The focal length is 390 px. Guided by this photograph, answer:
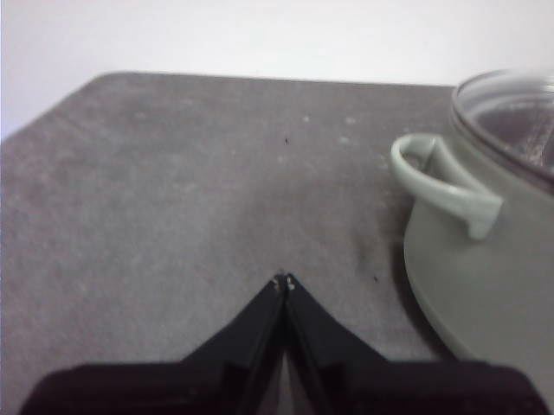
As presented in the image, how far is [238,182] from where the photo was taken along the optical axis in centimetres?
41.6

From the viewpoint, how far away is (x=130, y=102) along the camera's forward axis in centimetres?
60.2

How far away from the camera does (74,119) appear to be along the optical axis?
21.22 inches

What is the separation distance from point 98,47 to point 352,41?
0.45 meters

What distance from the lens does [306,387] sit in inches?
3.38

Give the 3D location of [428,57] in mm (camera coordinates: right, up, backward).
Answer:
(264, 276, -723)

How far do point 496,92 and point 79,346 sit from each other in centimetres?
33.5

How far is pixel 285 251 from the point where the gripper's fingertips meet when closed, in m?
0.19

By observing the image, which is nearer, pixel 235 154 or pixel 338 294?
pixel 338 294

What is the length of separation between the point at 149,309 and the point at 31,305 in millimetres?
81

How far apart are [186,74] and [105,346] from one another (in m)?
0.59

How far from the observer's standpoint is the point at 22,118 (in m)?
0.78

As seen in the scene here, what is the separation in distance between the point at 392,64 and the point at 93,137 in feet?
1.73

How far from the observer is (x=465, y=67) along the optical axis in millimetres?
733

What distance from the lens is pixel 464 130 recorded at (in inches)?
8.08

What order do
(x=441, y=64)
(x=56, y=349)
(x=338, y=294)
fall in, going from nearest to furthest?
(x=56, y=349), (x=338, y=294), (x=441, y=64)

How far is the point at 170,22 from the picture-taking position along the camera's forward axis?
0.68 m

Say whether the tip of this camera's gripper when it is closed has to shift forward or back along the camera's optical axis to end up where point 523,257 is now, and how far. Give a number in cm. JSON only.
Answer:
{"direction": "forward", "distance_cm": 4.4}

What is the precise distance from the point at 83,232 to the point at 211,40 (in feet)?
1.58

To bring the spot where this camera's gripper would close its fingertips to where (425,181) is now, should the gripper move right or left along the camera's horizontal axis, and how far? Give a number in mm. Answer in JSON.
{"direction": "right", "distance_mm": 68}

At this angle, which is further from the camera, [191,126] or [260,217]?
[191,126]

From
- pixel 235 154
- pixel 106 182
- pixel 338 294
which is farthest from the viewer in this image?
pixel 235 154

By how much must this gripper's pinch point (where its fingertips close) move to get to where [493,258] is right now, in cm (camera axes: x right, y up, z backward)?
(10.2, 0.3, -5.8)

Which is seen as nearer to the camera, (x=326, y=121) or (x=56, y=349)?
(x=56, y=349)

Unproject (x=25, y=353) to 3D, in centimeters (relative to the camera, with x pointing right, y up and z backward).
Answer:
(-15.7, -8.9, -24.0)

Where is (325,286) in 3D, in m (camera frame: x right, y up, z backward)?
(0.031, -0.059, -0.295)

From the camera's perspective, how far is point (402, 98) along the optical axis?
2.105 feet
